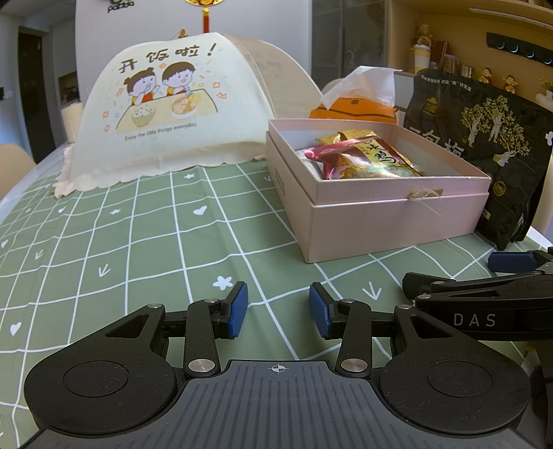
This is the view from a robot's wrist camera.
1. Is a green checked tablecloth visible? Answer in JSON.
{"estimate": true}
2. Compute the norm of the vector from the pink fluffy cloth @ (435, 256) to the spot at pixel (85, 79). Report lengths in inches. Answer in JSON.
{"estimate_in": null}
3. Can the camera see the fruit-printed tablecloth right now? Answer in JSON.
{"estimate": false}
